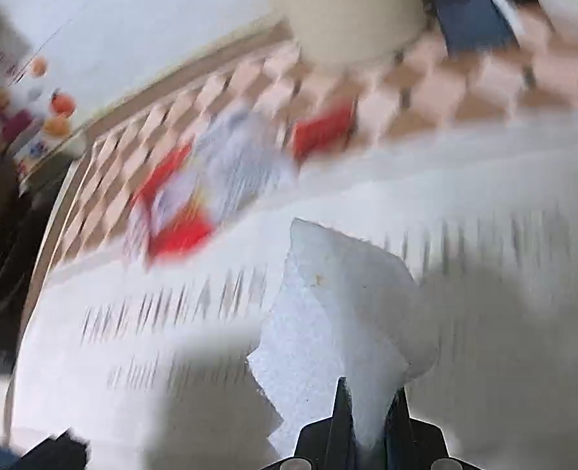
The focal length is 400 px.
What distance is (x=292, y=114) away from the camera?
1.386 feet

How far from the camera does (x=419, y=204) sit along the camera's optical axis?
278mm

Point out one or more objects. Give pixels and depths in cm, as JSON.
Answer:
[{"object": "white tissue", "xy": [347, 314], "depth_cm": 11.6}]

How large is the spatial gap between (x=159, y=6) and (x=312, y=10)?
29.8 centimetres

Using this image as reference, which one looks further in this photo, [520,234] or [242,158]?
[242,158]

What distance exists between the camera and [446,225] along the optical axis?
0.257 m

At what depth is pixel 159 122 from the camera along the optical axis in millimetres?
601

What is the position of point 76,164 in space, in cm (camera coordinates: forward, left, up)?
(71.1, 42.9, 15.0)

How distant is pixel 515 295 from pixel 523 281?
11 mm

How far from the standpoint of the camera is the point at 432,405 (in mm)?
199

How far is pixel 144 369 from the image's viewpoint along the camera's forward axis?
32.9 centimetres

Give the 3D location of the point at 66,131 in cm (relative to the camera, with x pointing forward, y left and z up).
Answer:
(73.4, 48.0, 23.0)

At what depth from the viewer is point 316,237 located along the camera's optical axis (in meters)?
0.136

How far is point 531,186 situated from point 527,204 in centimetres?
1.6

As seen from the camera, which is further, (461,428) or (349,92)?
(349,92)

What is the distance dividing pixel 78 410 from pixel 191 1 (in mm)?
555

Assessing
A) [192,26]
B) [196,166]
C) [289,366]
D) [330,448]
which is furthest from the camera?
[192,26]

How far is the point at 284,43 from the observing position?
534mm
